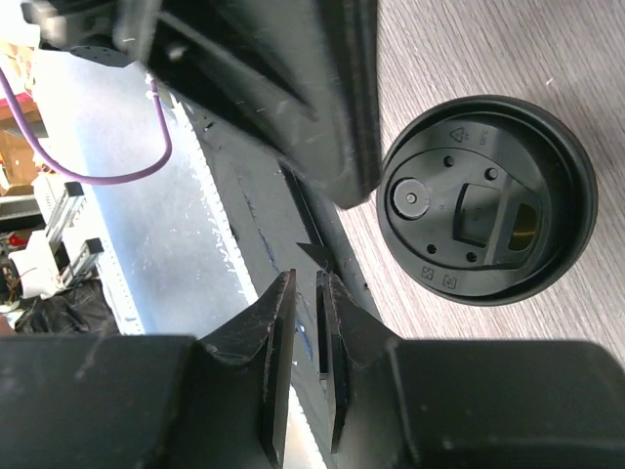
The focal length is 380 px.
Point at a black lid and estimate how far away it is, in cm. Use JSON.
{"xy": [486, 194], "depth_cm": 14.7}
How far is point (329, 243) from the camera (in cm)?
35.7
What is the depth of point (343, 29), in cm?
9.4
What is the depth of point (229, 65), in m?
0.115
